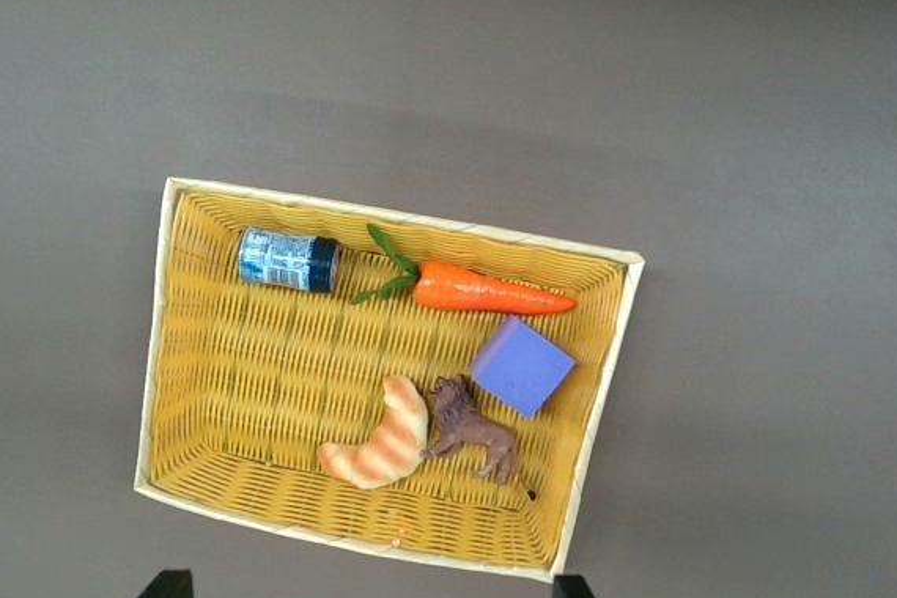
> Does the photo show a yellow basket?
Yes.
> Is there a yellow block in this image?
No.
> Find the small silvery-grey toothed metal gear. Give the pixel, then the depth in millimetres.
I'd need a view that shows the small silvery-grey toothed metal gear, and this one doesn't.
